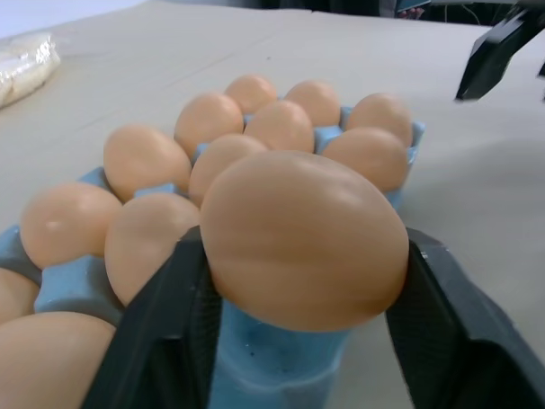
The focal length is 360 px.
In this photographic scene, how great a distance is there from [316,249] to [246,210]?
0.053 feet

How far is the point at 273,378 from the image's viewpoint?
0.10 metres

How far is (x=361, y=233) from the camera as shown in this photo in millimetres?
71

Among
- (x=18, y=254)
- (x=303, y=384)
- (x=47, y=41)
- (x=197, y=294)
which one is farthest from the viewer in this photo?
(x=47, y=41)

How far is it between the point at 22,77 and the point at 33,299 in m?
0.32

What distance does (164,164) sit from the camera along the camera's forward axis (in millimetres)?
173

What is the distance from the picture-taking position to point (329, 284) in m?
0.07

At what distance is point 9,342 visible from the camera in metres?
0.09

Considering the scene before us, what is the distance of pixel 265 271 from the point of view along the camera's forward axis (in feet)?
0.23

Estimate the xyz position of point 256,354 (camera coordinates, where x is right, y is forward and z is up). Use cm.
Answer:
(-0.5, 10.7, -4.6)

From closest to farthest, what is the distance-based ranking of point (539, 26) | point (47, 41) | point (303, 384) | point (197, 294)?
1. point (197, 294)
2. point (303, 384)
3. point (539, 26)
4. point (47, 41)

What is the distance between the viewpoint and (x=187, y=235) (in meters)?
0.09

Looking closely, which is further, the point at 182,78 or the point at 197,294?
the point at 182,78

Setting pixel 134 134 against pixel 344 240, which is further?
pixel 134 134

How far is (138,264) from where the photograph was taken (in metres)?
0.12

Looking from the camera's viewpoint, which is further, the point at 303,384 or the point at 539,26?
the point at 539,26

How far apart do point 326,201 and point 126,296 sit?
3.28 inches

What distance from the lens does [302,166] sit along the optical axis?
7.6 cm

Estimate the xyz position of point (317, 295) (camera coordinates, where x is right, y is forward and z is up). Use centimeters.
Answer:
(0.9, 6.9, -1.8)

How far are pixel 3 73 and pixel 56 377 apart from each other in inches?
14.12

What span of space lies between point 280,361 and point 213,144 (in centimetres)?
10.2

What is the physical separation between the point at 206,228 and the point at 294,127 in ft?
0.43

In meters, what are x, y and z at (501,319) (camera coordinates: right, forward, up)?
(0.041, 0.063, -0.021)
